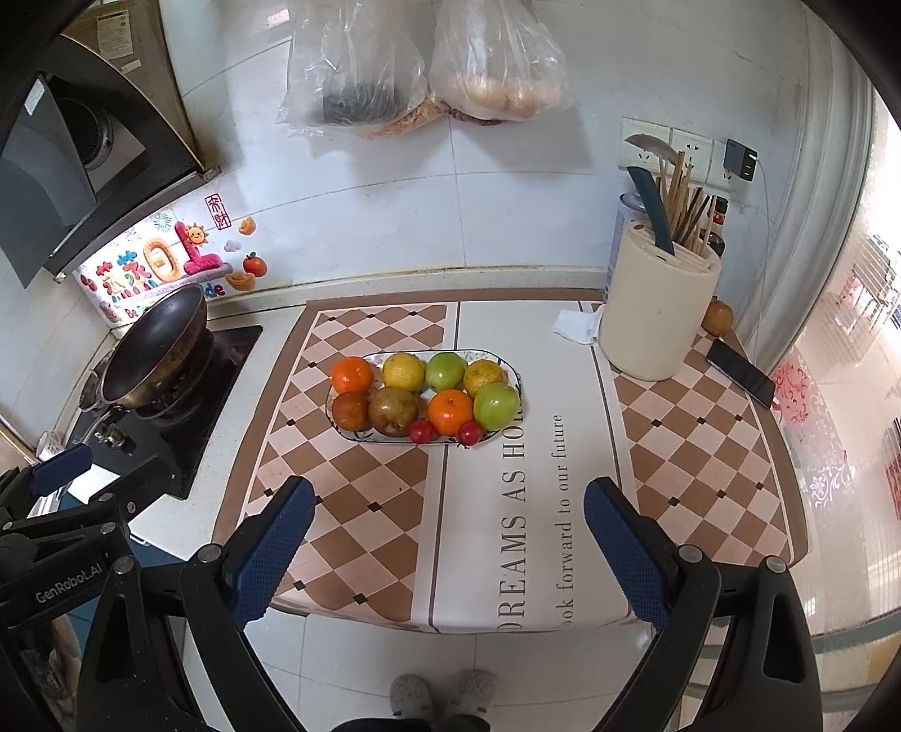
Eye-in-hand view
Query: If a spotlight sweeping sideways lit the phone first and then the green apple, which way was it moving, right or left?
Result: left
Query: Would cropping away the left half of this picture keep the part of the cream utensil holder at 657,316 in view?
Result: yes
Query: A bar sliding in from the left side of the image would reach which one last, the dark orange fruit at 349,410 or the phone?
Result: the phone
